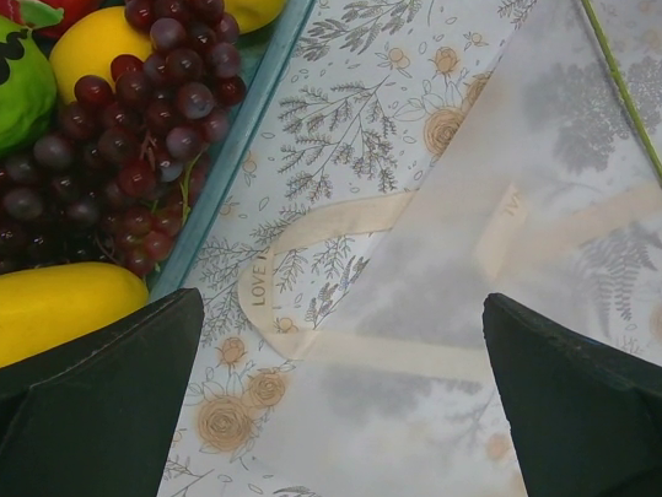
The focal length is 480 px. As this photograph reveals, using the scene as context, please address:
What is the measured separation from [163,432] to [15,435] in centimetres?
5.8

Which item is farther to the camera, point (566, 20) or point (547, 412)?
point (566, 20)

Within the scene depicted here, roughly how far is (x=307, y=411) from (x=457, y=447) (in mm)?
121

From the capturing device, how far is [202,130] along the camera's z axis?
279 mm

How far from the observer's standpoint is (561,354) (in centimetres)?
9.5

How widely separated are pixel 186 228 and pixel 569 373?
0.23 meters

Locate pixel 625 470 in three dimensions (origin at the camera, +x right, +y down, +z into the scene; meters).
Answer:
(0.046, 0.035, 0.073)

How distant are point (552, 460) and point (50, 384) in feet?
0.32

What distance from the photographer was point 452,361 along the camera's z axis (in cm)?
37.1

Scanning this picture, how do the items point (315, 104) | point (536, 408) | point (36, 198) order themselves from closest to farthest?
point (536, 408)
point (36, 198)
point (315, 104)

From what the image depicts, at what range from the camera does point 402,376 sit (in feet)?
1.22

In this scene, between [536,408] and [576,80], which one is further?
[576,80]

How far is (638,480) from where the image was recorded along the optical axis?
0.232 feet

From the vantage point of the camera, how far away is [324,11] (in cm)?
35.9

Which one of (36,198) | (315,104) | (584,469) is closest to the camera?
(584,469)

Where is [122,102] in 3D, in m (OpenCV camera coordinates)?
(-0.119, -0.083, 0.276)

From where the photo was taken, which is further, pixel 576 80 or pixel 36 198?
pixel 576 80

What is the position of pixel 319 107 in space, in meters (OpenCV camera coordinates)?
(-0.008, -0.106, 0.362)

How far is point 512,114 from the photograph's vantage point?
36.5 centimetres

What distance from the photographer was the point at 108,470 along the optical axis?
9.4 cm

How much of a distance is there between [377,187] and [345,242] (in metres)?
0.05

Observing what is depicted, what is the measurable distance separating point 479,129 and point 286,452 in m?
0.29

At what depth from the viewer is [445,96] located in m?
0.36
